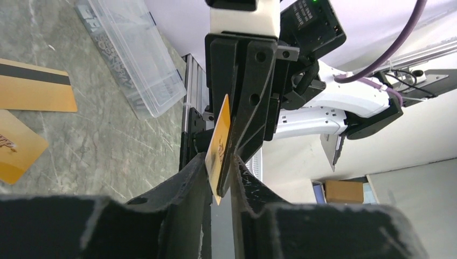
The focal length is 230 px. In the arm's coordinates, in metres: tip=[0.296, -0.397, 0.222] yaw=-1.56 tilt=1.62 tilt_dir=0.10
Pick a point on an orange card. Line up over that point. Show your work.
Orange card: at (22, 145)
Going straight down, the gripper lands at: (30, 219)
Offset right in the image ≈ -0.046 m
Offset up in the image ≈ 0.057 m
Image right, in the arm's axes = (cos(yaw), sin(yaw)) = (cos(-1.56), sin(-1.56)) = (0.011, -1.000)
Image up, in the arm's axes = (-sin(yaw), cos(yaw)) = (1.000, 0.011)
Move = offset right * image right + offset up * image up = -0.046 * (0.011, -1.000) + 0.057 * (1.000, 0.011) = (0.056, 0.047) m
Goal = tip + move = (0.296, -0.397) + (0.056, 0.047) = (0.352, -0.350) m
Length of the move = sqrt(0.056^2 + 0.047^2) = 0.073 m
Lined up already (within 0.02 m)? 0.073 >= 0.02, so no
